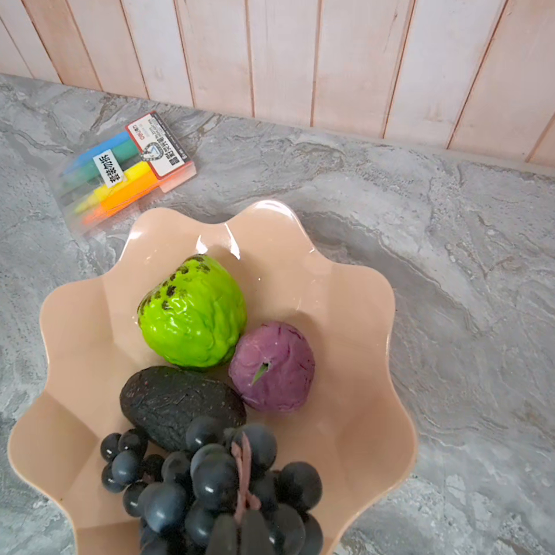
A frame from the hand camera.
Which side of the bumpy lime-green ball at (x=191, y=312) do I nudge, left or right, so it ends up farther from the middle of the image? right
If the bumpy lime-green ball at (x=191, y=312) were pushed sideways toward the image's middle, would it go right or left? right
